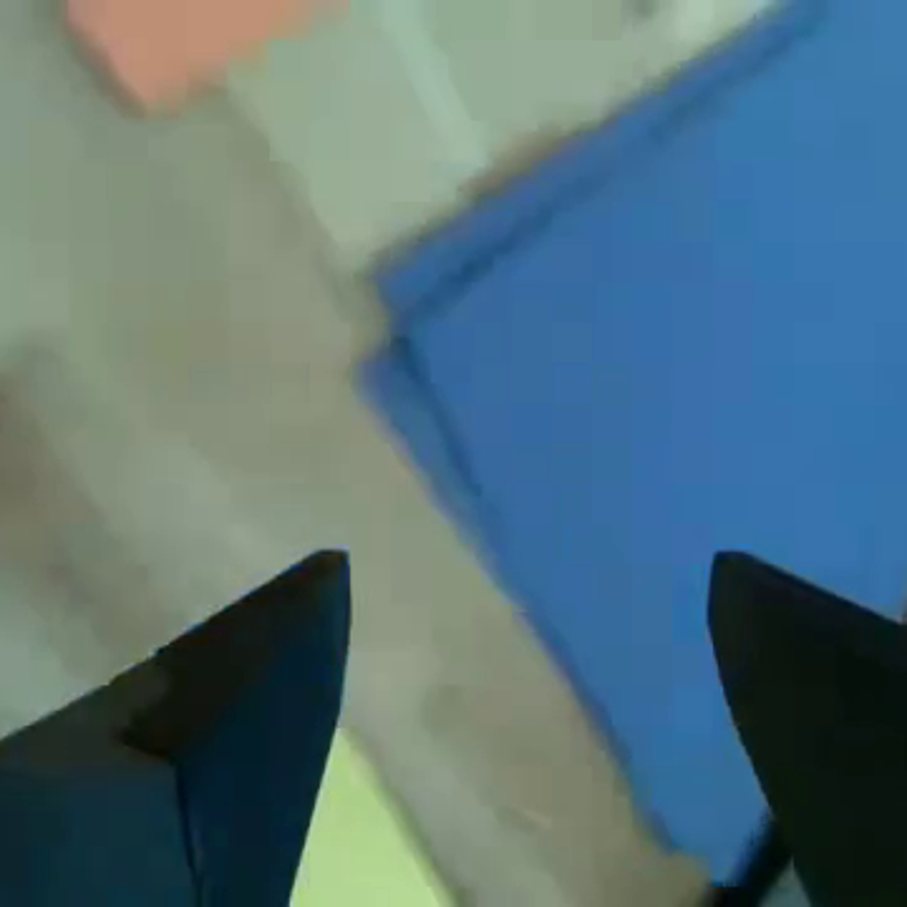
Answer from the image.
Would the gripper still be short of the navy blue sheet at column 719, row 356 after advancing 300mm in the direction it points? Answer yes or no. no
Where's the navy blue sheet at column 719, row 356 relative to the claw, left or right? right
